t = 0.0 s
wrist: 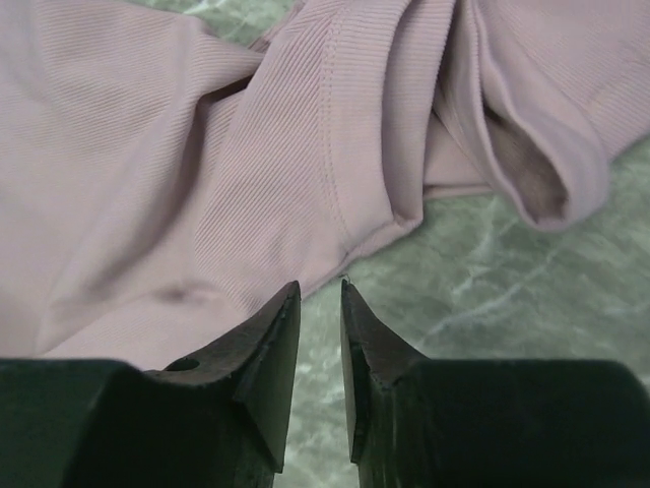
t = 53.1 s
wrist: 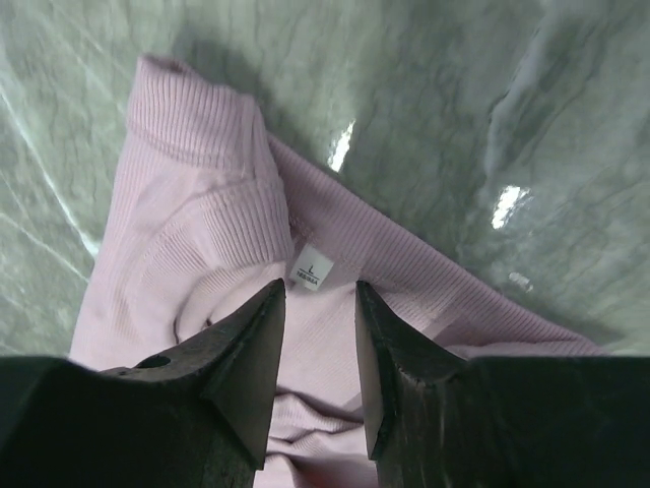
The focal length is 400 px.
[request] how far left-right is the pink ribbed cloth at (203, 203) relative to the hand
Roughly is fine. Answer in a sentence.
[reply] Measured left/right from the fingertips, the pink ribbed cloth at (203, 203) sits 4 centimeters left.
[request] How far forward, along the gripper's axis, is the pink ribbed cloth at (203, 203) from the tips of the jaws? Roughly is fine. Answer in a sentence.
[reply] Ignoring sideways offset, the pink ribbed cloth at (203, 203) is ahead of the fingertips along the gripper's axis by 1 centimeter.
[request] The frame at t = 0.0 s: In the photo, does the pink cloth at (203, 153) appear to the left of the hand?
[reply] Yes
